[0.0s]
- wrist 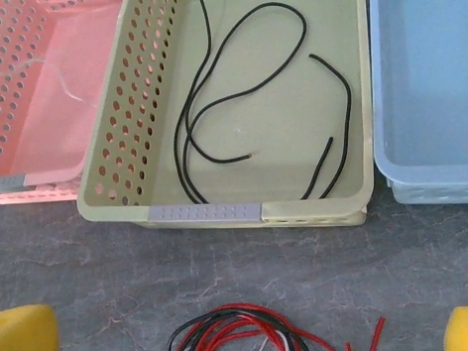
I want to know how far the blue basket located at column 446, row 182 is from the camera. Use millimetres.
195 millimeters

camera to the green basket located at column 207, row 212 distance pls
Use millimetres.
244 millimeters

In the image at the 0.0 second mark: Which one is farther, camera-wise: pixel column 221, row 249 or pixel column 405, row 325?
Pixel column 221, row 249

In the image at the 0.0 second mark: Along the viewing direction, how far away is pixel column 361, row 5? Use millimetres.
259 millimeters

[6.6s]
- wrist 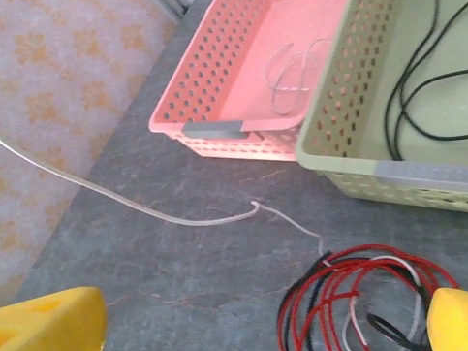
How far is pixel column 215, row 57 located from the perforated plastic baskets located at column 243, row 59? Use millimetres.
51 millimeters

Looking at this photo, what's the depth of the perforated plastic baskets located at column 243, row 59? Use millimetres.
519 millimeters

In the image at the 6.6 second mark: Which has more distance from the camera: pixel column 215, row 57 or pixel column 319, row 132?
Pixel column 215, row 57

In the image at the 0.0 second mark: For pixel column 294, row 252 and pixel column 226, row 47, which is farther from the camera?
Pixel column 226, row 47

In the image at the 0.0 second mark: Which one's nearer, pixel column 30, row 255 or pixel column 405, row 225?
Pixel column 405, row 225

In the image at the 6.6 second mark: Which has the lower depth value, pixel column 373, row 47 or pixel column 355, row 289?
Pixel column 355, row 289

